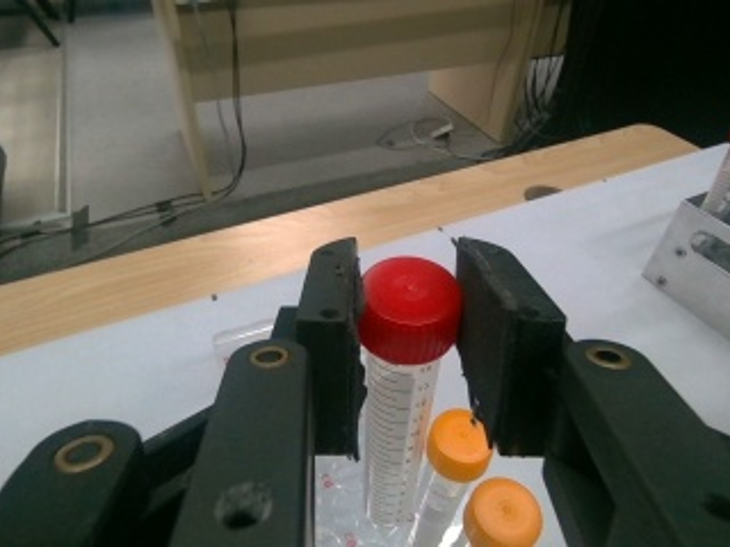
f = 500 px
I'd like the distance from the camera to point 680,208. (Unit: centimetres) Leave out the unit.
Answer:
35.6
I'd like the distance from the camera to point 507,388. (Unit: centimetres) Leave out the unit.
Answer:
8.0
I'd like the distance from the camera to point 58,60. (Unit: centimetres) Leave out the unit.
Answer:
251.9
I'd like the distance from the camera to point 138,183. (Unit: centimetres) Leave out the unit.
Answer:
170.2
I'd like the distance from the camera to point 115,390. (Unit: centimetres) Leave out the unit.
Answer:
30.3
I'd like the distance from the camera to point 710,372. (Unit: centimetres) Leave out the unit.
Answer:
33.2
